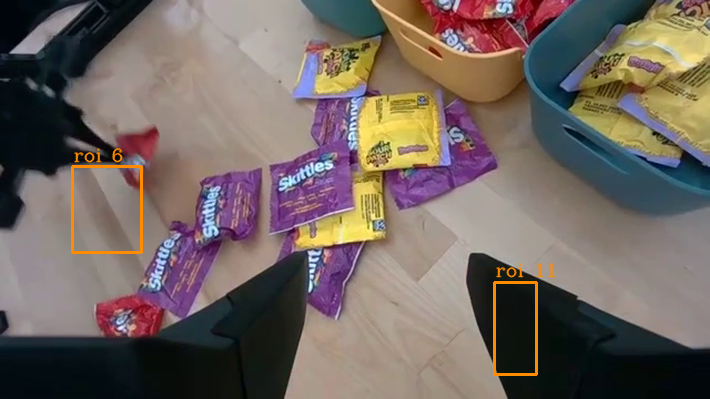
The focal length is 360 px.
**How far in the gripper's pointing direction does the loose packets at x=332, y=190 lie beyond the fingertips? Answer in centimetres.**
19.7

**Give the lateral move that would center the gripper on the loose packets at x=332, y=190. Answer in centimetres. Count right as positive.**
-3.1

